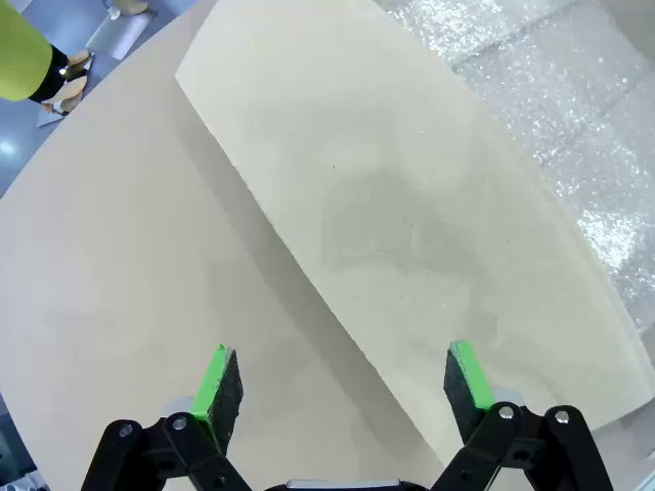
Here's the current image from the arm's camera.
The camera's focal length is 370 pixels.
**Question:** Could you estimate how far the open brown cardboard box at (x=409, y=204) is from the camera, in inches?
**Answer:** 6.6

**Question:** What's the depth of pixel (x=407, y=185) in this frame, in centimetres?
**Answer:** 16.6

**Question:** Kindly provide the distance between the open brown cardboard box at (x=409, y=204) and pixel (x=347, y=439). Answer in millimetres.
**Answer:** 165

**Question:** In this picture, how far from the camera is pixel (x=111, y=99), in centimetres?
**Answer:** 28.7

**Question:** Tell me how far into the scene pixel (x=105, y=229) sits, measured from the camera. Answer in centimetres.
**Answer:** 27.4

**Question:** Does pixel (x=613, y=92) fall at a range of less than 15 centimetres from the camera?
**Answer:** no

